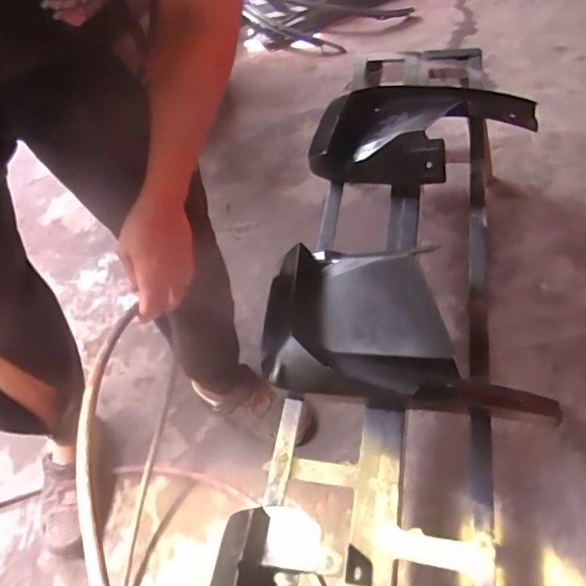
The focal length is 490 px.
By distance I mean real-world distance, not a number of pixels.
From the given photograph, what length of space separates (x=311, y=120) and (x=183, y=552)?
122.3 centimetres

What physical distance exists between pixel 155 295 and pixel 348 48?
1.440 meters

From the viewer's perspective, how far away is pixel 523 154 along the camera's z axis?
4.176 feet

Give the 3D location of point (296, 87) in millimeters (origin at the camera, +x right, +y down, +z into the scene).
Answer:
(13, -698, 1614)

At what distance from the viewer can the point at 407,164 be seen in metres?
0.792

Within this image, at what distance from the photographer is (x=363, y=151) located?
2.711 ft

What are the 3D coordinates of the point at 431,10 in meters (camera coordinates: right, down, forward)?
(0.512, -1.044, 1.729)

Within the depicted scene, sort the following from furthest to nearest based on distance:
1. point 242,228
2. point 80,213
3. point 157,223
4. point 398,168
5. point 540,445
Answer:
point 80,213
point 242,228
point 540,445
point 398,168
point 157,223

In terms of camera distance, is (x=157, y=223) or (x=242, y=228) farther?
(x=242, y=228)

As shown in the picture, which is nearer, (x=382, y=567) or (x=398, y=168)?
(x=382, y=567)

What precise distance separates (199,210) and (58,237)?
0.901 meters

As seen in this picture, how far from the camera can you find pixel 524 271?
3.546 ft

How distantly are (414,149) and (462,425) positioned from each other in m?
0.507

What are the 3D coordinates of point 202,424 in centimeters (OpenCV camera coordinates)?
(-18.4, 26.7, 102.6)

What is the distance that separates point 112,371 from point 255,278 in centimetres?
38.8

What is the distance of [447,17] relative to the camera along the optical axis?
1.704 meters

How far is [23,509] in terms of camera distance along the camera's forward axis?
988 millimetres

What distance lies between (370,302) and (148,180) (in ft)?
1.058

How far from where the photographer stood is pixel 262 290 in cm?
120.1

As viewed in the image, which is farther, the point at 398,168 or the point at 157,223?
the point at 398,168

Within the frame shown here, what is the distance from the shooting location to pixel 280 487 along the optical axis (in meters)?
0.611

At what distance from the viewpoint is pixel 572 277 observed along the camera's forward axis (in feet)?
3.429

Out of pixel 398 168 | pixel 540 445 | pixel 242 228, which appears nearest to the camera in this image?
pixel 398 168
